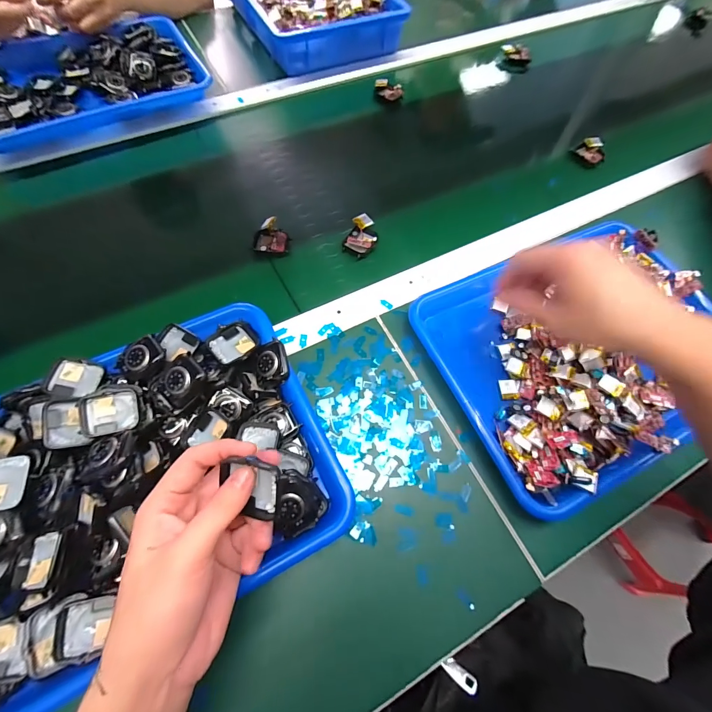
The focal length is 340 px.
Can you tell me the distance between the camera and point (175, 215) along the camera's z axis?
97.0 cm

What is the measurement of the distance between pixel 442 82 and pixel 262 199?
0.945m

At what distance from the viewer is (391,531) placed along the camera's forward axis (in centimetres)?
31.3

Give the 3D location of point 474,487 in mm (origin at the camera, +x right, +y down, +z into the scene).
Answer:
(114, 126, 330)

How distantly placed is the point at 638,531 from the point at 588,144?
39.18 inches

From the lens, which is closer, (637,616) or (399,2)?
(399,2)

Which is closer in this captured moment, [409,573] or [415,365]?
[409,573]

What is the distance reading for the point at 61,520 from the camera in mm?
265

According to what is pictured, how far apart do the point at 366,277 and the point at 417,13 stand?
0.684 metres

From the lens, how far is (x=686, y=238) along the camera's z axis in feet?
1.600

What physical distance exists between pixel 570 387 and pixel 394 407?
18.5 cm

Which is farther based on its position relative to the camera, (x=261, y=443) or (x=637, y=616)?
(x=637, y=616)

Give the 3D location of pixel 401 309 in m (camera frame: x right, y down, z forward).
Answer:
(0.054, -0.056, 0.408)

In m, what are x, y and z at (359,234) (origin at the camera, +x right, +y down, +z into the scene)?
(0.004, -0.156, 0.442)

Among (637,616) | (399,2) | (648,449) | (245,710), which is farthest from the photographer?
(637,616)

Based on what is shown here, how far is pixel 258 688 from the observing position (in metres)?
0.268

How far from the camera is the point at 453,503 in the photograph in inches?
12.76

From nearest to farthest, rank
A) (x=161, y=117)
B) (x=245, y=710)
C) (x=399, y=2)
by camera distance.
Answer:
(x=245, y=710) < (x=161, y=117) < (x=399, y=2)

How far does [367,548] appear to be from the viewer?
30.7cm

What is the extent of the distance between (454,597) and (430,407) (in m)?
0.167

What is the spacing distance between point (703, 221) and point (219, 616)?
732 millimetres

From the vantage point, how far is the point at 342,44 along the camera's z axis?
22.18 inches

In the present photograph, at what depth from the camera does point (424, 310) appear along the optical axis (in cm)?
38.0
